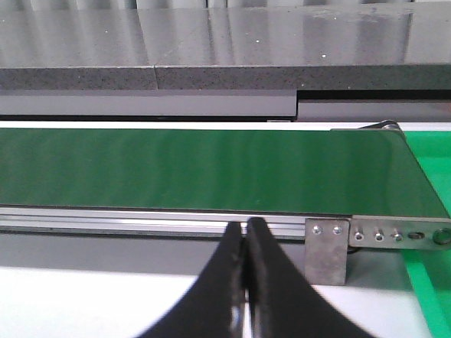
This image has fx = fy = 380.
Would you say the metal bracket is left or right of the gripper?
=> Right.
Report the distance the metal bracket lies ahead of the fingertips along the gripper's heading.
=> About 15.8 cm.
